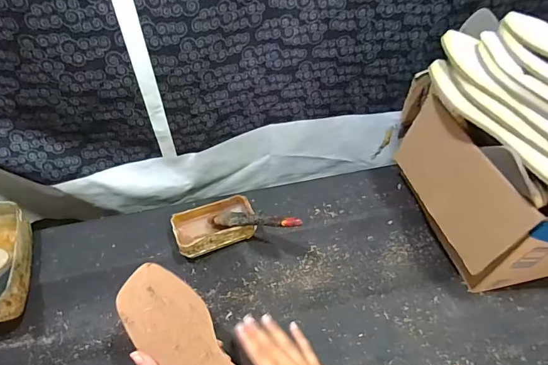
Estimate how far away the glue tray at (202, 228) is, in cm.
59.2
